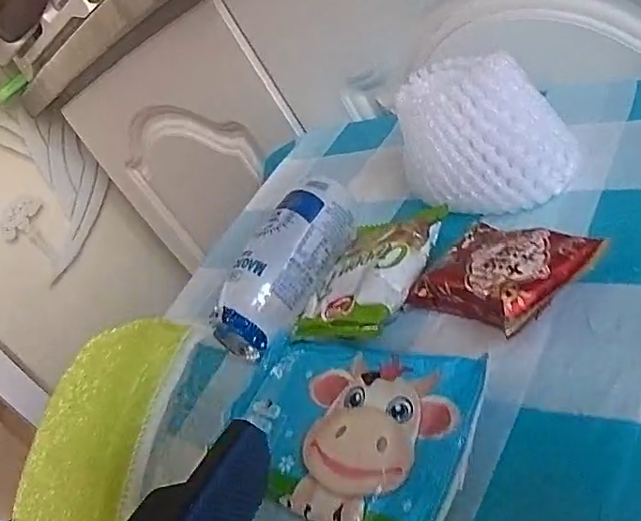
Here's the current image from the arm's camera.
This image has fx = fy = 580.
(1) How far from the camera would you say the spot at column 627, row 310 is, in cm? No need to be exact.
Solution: approximately 18 cm
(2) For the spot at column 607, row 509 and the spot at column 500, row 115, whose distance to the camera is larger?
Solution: the spot at column 500, row 115
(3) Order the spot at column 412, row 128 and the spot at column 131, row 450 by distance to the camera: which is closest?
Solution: the spot at column 131, row 450
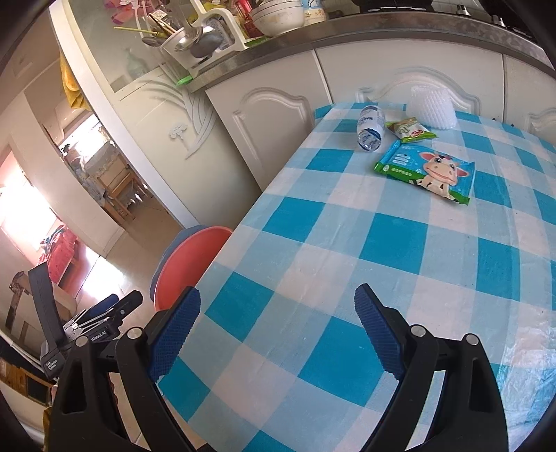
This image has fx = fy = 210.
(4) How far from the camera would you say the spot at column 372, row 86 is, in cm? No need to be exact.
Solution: approximately 35 cm
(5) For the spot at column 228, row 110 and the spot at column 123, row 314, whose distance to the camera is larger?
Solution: the spot at column 228, row 110
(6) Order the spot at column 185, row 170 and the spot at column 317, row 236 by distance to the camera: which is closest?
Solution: the spot at column 317, row 236
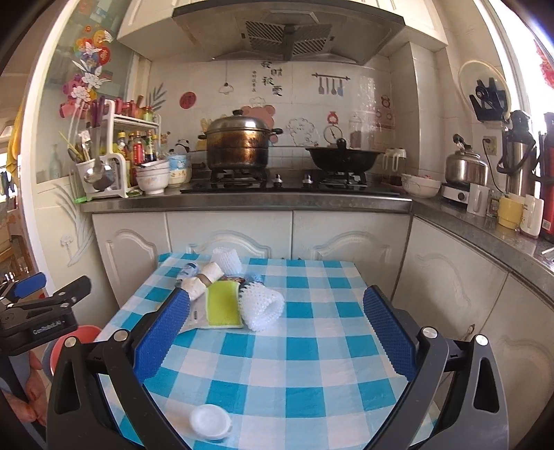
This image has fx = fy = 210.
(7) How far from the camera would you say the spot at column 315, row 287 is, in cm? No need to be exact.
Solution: approximately 52 cm
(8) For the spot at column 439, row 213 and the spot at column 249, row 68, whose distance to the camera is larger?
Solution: the spot at column 249, row 68
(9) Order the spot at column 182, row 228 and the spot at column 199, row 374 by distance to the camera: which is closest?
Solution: the spot at column 199, row 374
